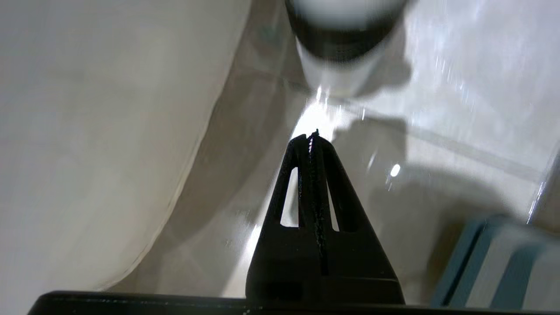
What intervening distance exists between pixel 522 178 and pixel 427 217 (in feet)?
0.374

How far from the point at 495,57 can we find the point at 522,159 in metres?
0.125

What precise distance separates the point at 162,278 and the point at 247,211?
3.59 inches

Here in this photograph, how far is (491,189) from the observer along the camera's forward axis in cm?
32.2

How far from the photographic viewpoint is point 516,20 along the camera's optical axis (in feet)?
1.078

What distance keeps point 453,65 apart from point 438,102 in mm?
47

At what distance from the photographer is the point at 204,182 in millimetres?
213

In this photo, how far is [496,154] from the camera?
32.7 centimetres

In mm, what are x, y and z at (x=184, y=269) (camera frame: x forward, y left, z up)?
(219, 76, -88)

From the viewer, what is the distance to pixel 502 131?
0.329m

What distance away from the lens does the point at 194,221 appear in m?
0.212

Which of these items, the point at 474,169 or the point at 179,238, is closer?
the point at 179,238

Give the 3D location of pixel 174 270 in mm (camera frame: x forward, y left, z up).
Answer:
(220, 84, -89)

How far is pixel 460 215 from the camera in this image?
12.80 inches

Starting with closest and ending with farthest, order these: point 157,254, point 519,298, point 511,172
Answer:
point 519,298, point 157,254, point 511,172

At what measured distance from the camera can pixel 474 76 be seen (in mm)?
336

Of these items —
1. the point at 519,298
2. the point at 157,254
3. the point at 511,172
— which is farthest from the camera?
the point at 511,172

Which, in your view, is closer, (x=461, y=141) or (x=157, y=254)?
(x=157, y=254)

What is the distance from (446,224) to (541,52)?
0.749ft

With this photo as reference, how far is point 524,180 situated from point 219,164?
345 mm

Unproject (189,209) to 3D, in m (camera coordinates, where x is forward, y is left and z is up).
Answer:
(0.212, 0.070, -0.040)

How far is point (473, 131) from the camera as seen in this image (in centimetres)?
33.4

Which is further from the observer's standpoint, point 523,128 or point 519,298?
point 523,128
